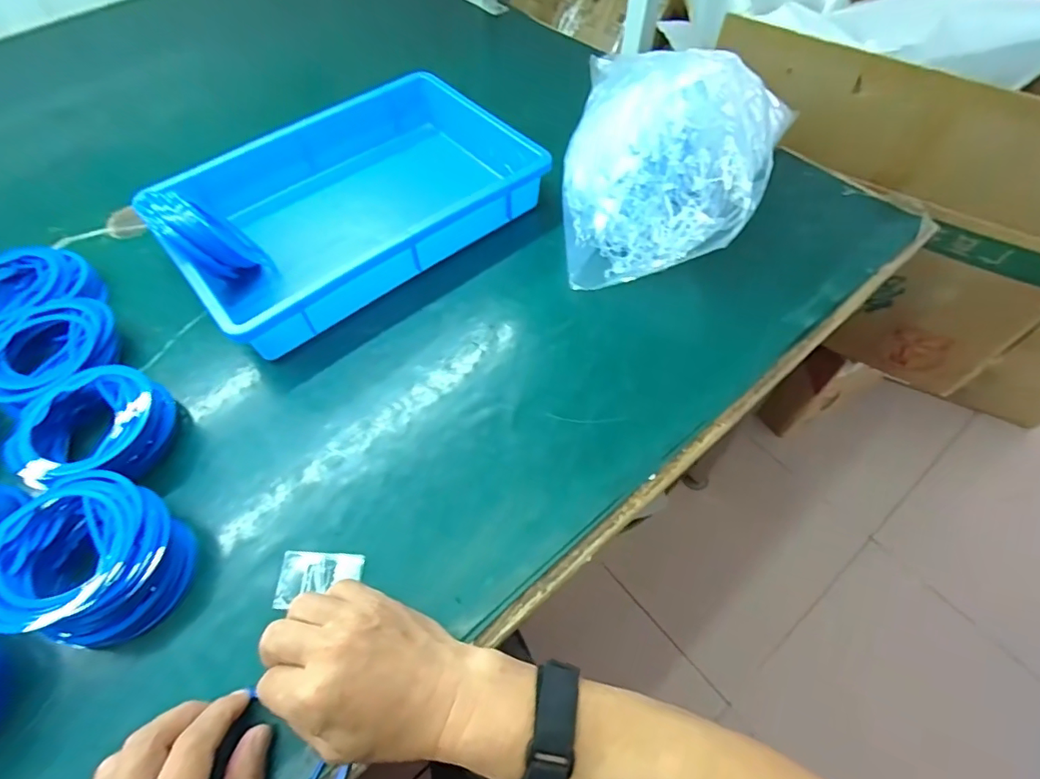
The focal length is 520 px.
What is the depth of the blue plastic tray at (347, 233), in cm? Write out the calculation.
Opposite edges: (204, 308), (512, 128)
Real size ≈ 39.3 cm
Size in pixels = sqrt((512 - 204)^2 + (308 - 128)^2) = 357 px
Distance = focal length * real size / size in pixels = 520 * 39.3 / 357 = 57.2 cm
